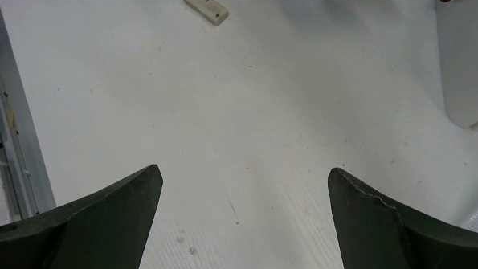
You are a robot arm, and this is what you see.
Counting only the direction the gripper points, the small beige block near (206, 6) is ahead of the jaw tips by 25.7 centimetres.
Measured left/right from the fingertips, the small beige block near (206, 6) sits 5.3 centimetres to the left.
